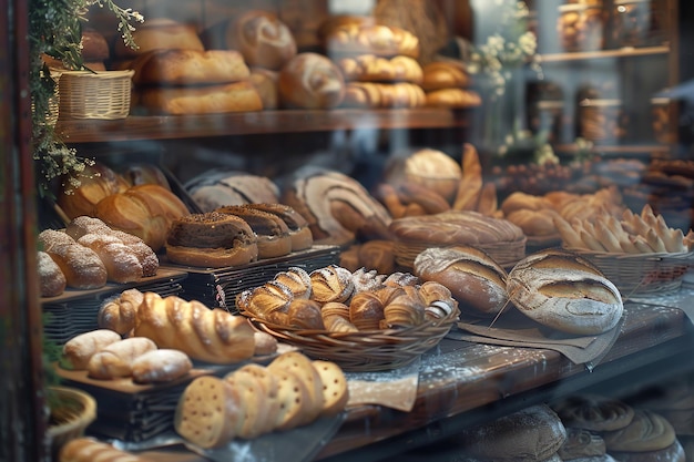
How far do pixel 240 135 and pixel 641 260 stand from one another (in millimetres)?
1826

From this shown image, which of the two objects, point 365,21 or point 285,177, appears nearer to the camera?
point 285,177

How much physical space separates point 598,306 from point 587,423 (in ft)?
1.62

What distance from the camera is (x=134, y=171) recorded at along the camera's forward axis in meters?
3.15

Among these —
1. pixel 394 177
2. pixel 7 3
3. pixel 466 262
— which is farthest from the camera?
pixel 394 177

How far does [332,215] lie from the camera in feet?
11.5

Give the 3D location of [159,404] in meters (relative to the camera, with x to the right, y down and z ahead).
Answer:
(-0.38, 0.35, 1.83)

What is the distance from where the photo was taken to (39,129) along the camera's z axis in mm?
2275

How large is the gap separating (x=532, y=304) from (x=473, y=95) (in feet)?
8.35

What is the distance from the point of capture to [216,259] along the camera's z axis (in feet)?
8.28

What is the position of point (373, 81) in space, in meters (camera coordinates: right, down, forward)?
(0.12, -0.71, 4.27)

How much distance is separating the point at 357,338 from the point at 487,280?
2.19ft

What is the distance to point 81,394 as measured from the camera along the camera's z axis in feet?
6.01

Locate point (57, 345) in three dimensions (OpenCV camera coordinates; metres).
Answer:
(-0.64, 0.25, 2.01)

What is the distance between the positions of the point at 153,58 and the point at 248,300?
4.15 ft

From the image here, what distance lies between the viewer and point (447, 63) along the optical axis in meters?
4.80

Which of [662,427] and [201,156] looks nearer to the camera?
[662,427]

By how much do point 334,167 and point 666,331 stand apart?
191 centimetres

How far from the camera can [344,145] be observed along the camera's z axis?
4.38m

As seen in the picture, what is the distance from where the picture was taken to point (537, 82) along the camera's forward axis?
5.37m

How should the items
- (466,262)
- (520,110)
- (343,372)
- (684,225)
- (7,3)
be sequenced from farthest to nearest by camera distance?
(520,110)
(684,225)
(466,262)
(343,372)
(7,3)

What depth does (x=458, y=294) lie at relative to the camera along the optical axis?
261cm

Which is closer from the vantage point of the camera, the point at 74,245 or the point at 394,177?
the point at 74,245
